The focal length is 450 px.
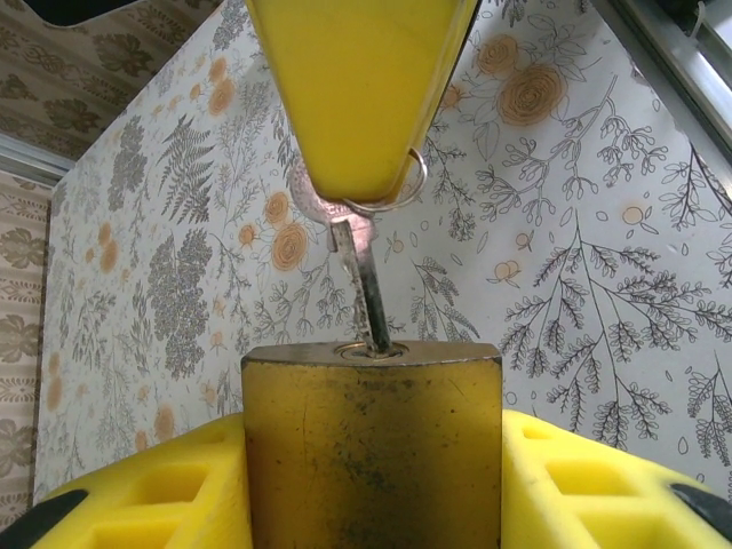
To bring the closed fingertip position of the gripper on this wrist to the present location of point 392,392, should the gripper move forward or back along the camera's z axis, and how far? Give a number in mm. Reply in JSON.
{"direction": "back", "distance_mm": 20}

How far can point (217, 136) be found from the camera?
0.45 meters

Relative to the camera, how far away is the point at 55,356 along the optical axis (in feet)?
1.84

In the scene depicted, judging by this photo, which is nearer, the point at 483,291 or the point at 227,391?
the point at 483,291

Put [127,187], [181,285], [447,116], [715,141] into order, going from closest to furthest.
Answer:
[715,141] < [447,116] < [181,285] < [127,187]

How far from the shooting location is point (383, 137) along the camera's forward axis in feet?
0.25

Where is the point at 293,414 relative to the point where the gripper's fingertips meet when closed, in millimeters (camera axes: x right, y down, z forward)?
(-15, -10, -16)

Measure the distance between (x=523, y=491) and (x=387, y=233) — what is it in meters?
0.24

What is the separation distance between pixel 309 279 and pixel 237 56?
0.925 ft

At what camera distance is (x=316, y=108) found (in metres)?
0.07

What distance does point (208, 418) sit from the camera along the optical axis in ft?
1.20

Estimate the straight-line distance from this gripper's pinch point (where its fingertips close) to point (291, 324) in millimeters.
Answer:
250

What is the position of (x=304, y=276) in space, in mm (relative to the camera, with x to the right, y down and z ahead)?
(-49, 1, 338)

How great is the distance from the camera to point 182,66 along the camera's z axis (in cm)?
52.9

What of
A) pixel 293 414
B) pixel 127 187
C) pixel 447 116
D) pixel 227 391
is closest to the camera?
pixel 293 414

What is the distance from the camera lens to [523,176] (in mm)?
255

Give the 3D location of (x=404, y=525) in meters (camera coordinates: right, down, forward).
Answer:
(0.006, 0.042, 0.075)

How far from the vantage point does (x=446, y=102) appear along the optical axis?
0.30 m

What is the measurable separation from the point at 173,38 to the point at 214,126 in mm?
232

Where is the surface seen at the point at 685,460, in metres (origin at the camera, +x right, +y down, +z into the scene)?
(0.134, 0.078, 0.187)

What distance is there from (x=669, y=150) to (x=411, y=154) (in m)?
0.20

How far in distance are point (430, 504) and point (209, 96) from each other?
1.661ft

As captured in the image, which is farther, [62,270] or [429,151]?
[62,270]

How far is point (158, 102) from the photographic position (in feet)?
1.79

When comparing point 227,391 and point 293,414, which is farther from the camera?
point 227,391

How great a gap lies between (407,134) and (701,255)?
7.43 inches

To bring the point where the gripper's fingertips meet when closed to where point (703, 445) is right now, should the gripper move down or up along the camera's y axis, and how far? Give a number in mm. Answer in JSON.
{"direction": "down", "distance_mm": 37}
